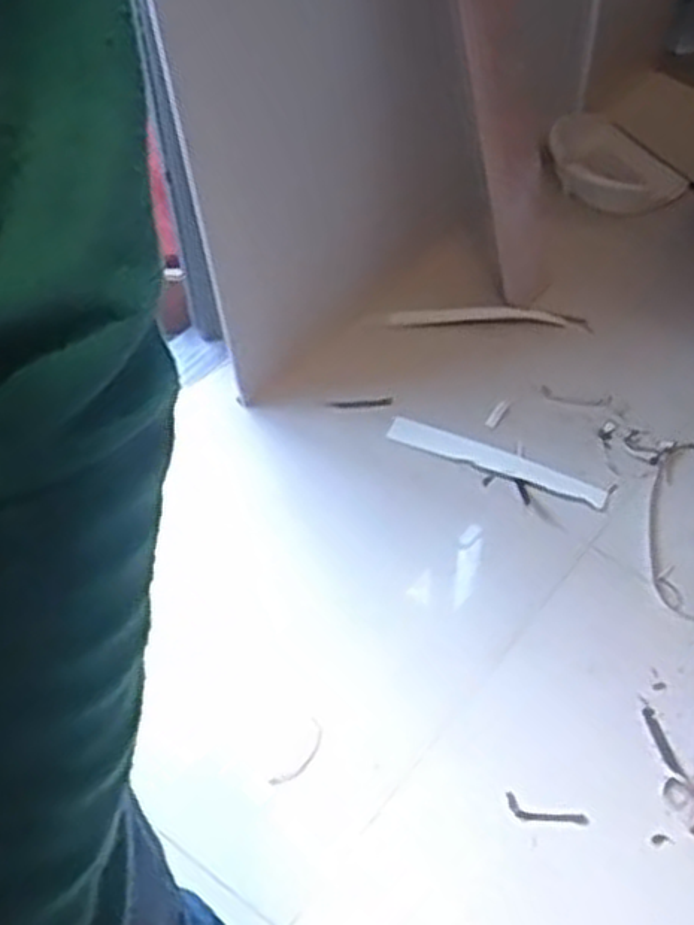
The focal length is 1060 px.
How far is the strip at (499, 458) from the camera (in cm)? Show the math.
Endpoints: (389, 426), (609, 499)
Actual size ≈ 31.9 cm
Size in pixels = √((609 - 389)² + (499 - 426)²) = 232 px
Distance = focal length × actual size / size in pixels = 1060 × 31.9 / 232 = 145.8 cm
